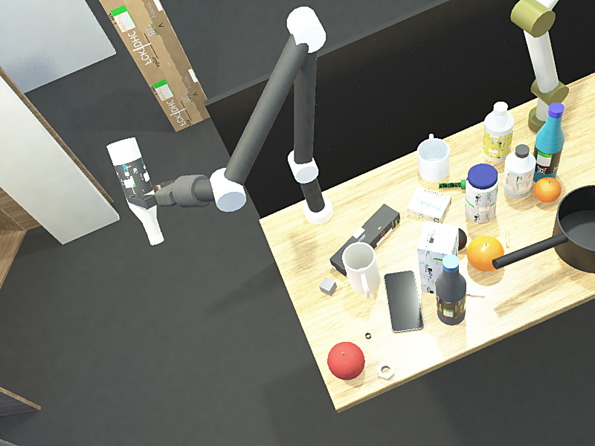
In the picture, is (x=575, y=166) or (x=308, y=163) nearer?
(x=308, y=163)

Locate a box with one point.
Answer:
(433, 252)

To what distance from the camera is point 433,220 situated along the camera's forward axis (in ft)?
4.54

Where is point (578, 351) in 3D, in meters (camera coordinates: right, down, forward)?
(0.880, 0.402, 1.798)

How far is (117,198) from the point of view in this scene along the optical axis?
2.60 meters

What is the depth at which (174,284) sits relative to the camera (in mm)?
2276

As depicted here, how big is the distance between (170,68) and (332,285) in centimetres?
154.2

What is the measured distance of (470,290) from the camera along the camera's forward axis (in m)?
1.27

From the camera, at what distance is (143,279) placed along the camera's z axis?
2.32m

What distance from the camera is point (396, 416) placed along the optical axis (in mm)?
1812

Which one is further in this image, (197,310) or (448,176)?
(197,310)

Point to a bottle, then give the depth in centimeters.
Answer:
[518, 172], 129.8 centimeters

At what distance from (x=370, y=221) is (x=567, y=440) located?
0.93 metres

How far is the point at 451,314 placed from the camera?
1.20 meters

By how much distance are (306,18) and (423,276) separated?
0.58 meters

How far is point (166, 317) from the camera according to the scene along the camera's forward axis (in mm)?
2200

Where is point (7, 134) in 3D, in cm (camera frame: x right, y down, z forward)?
(-101.9, -30.9, 201.4)

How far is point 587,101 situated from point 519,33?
36.5cm

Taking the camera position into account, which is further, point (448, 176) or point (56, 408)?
point (56, 408)
